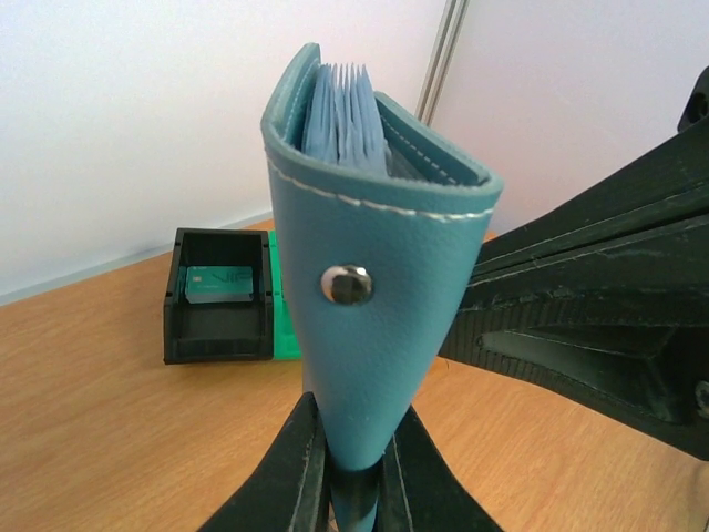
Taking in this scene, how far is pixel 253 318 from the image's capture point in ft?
1.915

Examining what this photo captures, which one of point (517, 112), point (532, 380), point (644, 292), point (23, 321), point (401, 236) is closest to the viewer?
point (401, 236)

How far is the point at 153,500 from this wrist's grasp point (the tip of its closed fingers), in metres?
0.402

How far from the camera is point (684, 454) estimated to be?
53.9cm

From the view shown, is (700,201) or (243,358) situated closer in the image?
(700,201)

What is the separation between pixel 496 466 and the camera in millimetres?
485

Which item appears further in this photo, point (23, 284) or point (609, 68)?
point (609, 68)

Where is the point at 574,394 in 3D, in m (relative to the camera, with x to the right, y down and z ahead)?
(0.053, 0.031, 0.102)

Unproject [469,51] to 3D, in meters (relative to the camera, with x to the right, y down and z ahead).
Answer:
(0.220, -0.394, 0.803)

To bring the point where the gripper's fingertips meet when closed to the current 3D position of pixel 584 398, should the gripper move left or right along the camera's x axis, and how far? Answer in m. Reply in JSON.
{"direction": "right", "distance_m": 0.054}

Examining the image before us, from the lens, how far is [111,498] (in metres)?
0.396

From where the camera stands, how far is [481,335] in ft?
0.312

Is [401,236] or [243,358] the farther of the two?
[243,358]

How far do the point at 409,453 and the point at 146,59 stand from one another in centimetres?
56.7

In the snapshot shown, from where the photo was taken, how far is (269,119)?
6.2 cm

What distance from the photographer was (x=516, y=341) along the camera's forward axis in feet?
0.333

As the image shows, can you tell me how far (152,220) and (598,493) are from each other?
2.215 ft

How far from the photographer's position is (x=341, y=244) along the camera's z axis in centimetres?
5.2

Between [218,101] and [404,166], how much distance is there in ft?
1.950

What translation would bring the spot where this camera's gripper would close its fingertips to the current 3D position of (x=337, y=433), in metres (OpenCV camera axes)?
(-0.003, -0.005, -0.024)

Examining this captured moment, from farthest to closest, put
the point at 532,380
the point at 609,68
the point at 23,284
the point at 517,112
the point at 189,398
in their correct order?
the point at 517,112 → the point at 609,68 → the point at 23,284 → the point at 189,398 → the point at 532,380

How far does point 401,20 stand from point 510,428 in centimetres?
65.3

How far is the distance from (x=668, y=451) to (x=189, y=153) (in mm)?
744

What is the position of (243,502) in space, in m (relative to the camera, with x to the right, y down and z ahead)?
(-0.014, 0.030, 0.054)

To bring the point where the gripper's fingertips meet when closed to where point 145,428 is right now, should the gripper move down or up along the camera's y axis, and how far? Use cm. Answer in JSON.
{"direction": "down", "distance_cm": 13.9}

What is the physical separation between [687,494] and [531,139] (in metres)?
0.563

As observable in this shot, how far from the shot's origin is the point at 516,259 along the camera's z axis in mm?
91
